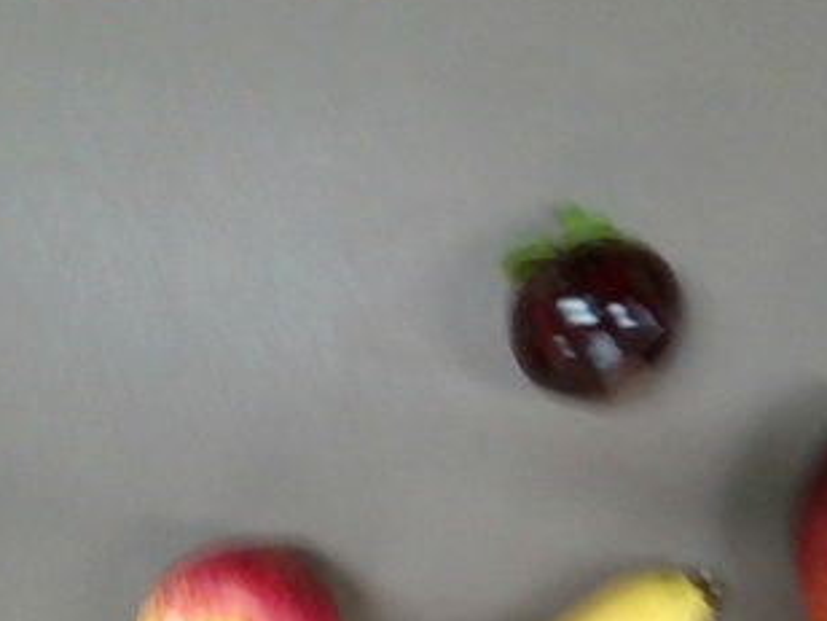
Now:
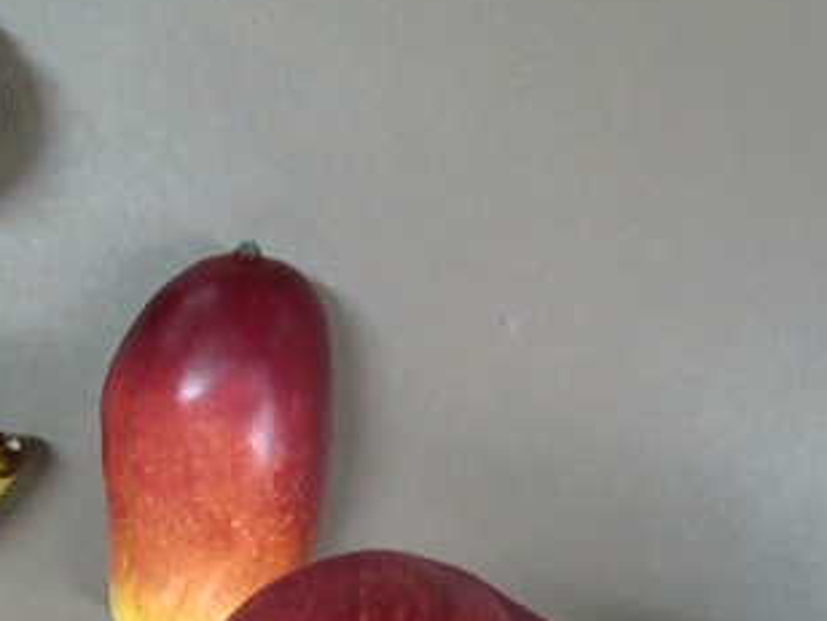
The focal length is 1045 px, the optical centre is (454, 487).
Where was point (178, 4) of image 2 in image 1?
[785, 200]
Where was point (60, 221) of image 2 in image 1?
[709, 394]
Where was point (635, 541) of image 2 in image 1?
out of view
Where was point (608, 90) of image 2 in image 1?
out of view
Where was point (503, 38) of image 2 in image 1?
out of view
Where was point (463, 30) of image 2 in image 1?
out of view
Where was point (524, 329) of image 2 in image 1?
out of view
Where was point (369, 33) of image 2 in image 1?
out of view
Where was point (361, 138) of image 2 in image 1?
out of view
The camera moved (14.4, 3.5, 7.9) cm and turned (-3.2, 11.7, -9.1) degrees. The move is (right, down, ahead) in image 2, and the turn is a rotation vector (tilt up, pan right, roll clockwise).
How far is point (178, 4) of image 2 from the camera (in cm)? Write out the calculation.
In image 1: (785, 200)
Lens distortion: small
With the camera's turn undone = (785, 200) rotated by (3.2, -11.7, 9.1) degrees = (609, 189)
Shift in x = 609 − 178 = 431 px
Pixels from centre = 609 − 454 = 155 px
Depth = (focal length × move right − pixels from centre × move ahead) ÷ shift = (1045 × 14.4 − 155 × 7.9) ÷ 431 = (15048 − 1224.5) ÷ 431 = 13823.5 ÷ 431 = 32.1 cm
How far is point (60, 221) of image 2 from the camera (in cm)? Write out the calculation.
In image 1: (709, 394)
Lens distortion: small
With the camera's turn undone = (709, 394) rotated by (3.2, -11.7, 9.1) degrees = (508, 362)
Shift in x = 508 − 60 = 448 px
Pixels from centre = 508 − 454 = 54 px
Depth = (focal length × move right − pixels from centre × move ahead) ÷ shift = (1045 × 14.4 − 54 × 7.9) ÷ 448 = (15048 − 426.6) ÷ 448 = 14621.4 ÷ 448 = 32.6 cm
